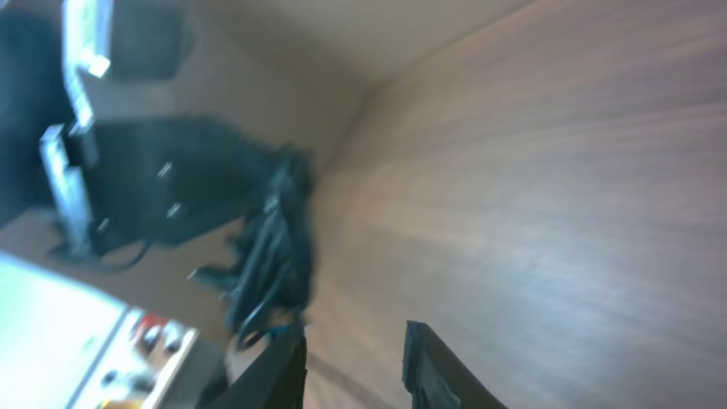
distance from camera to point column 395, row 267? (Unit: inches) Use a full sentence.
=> Relative to the camera, point column 395, row 267 sits at a depth of 18.9 inches.
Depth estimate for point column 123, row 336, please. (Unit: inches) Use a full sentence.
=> The camera sees point column 123, row 336 at a depth of 78.5 inches.
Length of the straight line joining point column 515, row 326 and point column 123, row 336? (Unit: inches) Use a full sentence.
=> The distance of point column 515, row 326 from point column 123, row 336 is about 90.5 inches.
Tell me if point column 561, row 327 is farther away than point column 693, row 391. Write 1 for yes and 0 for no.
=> 1
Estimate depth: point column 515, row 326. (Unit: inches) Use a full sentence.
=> In this image, the depth of point column 515, row 326 is roughly 11.7 inches.
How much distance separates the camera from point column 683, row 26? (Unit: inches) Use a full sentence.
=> Point column 683, row 26 is at a depth of 12.2 inches.
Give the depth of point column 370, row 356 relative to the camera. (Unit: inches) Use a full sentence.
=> The camera depth at point column 370, row 356 is 17.0 inches.
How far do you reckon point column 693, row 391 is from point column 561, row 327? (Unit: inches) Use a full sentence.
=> The vector from point column 693, row 391 to point column 561, row 327 has a length of 3.1 inches.
